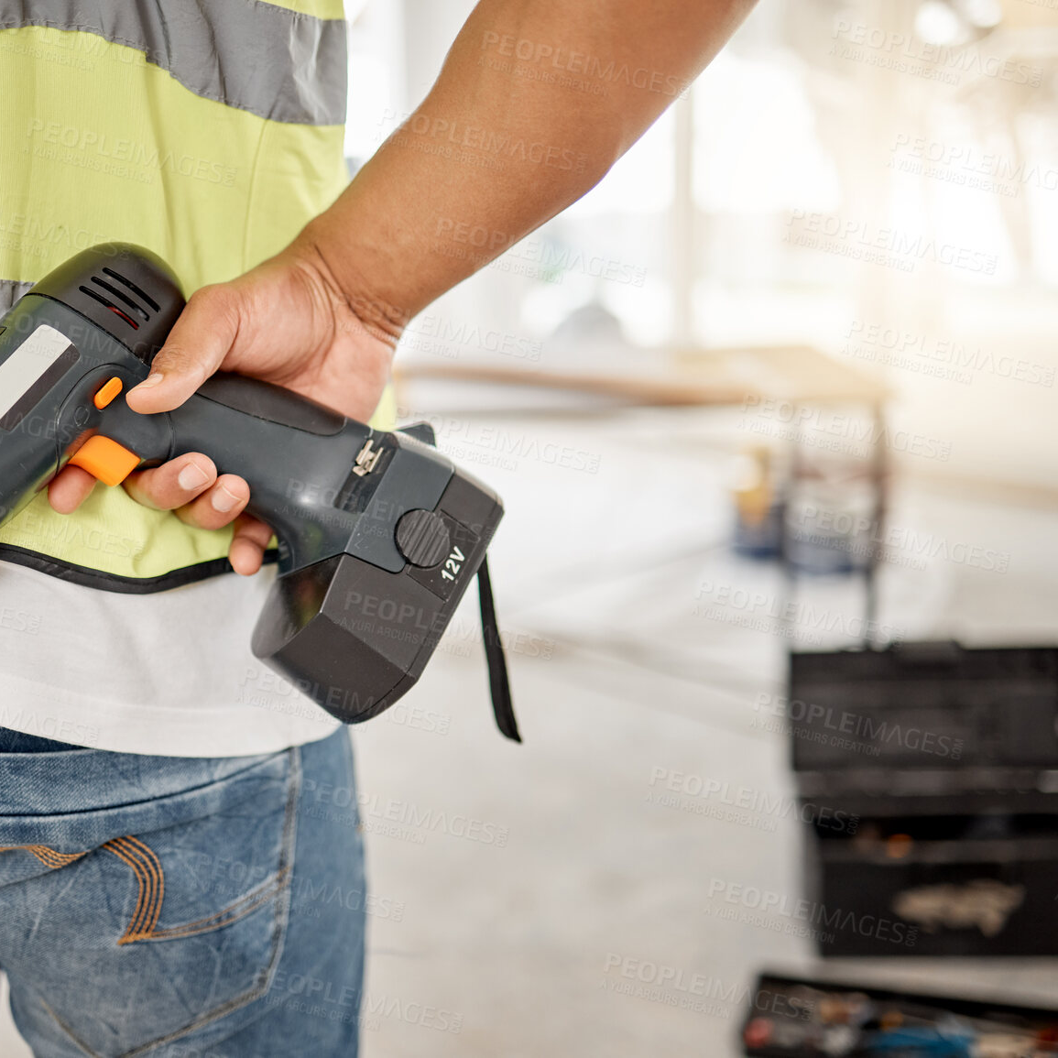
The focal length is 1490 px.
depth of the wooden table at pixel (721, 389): 257 centimeters
